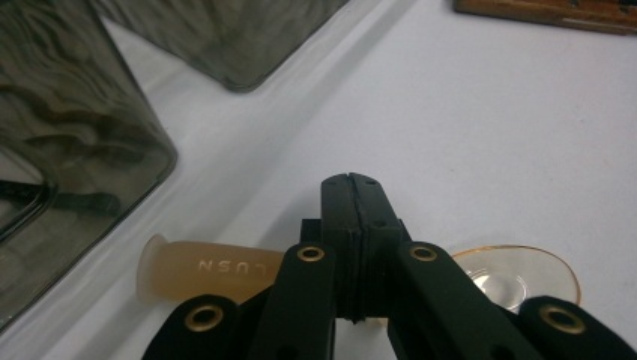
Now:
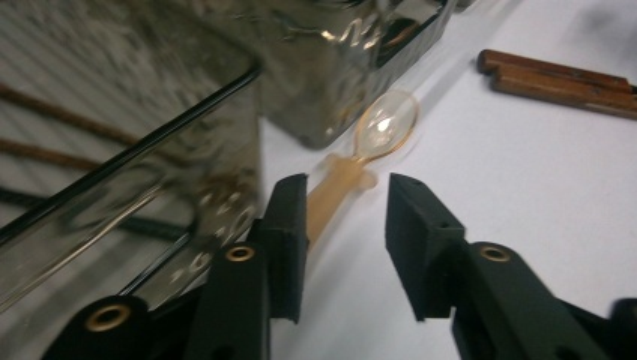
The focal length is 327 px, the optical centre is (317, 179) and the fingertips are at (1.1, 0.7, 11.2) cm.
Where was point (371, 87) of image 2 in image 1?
[303, 13]
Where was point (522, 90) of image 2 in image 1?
[488, 9]
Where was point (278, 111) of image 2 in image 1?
[195, 53]
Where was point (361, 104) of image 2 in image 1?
[293, 35]
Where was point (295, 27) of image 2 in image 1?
out of view
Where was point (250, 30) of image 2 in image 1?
out of view
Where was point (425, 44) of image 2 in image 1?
out of view
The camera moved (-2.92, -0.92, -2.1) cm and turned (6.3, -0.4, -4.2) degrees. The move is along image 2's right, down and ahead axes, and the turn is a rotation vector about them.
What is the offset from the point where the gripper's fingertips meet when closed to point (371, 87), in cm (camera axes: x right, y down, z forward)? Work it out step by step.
In image 1: (303, 13)
Lens distortion: small
Corrected for the turn = (303, 13) rotated by (-6.3, 0.4, 4.2) degrees = (316, 56)
Parallax in x = 316 - 371 = -55 px
Pixels from centre = 316 - 317 = -1 px
Depth = (focal length × move right - pixels from centre × move ahead) / parallax = (327 × (-2.92) - (-1) × (-2.1)) / (-55) = (-954.84 - 2.1) / (-55) = -956.94 / (-55) = 17.4 cm
Right of the camera = (x - centre x) × depth / focal length = (371 - 317) × 17.4 / 327 = 2.9 cm
Down from the camera = (y - centre y) × depth / focal length = (87 - 179) × 17.4 / 327 = -4.9 cm
From the fingertips = (right, down, depth) - fingertips = (2.9, -4.9, 17.4) - (1.1, 0.7, 11.2) = (1.8, -5.6, 6.2) cm
Would closing now pinch that exact spot? no
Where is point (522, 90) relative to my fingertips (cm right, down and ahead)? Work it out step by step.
In image 1: (488, 9)
Lens distortion: small
Corrected for the turn = (488, 9) rotated by (-6.3, 0.4, 4.2) degrees = (493, 64)
Parallax in x = 493 - 522 = -29 px
Pixels from centre = 493 - 317 = 176 px
Depth = (focal length × move right - pixels from centre × move ahead) / parallax = (327 × (-2.92) - 176 × (-2.1)) / (-29) = (-954.84 - (-369.6)) / (-29) = -585.24 / (-29) = 20.2 cm
Right of the camera ≈ 12.8 cm
Down from the camera ≈ -5.6 cm
From the fingertips = (right, down, depth) - fingertips = (12.8, -5.6, 20.2) - (1.1, 0.7, 11.2) = (11.7, -6.3, 9.0) cm
Would closing now pinch that exact spot? no
